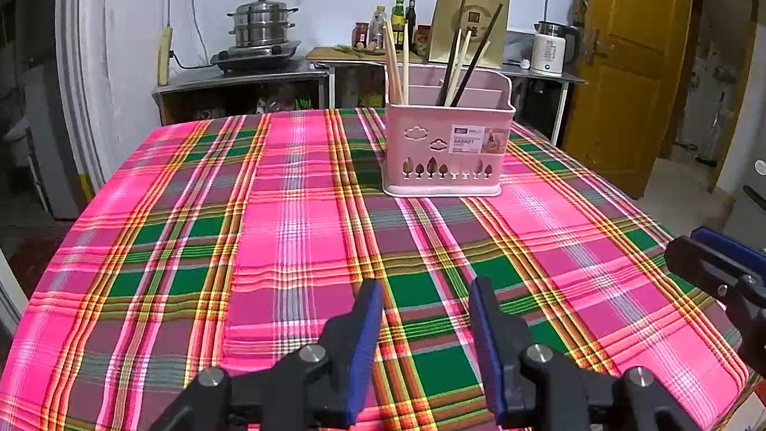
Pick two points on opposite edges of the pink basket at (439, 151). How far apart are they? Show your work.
Actual span: about 14.1 cm
Edges: (385, 129), (508, 134)
Span in the image = sqrt((508 - 385)^2 + (134 - 129)^2) = 123 px
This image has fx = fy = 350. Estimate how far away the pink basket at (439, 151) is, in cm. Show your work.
Depth = focal length * actual span / span in the image = 350 * 14.1 / 123 = 40.1 cm
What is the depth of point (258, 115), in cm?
63.0
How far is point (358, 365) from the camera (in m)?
0.078
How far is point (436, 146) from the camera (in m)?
0.384
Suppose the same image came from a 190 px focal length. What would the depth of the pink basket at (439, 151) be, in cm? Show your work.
Depth = focal length * actual span / span in the image = 190 * 14.1 / 123 = 21.8 cm
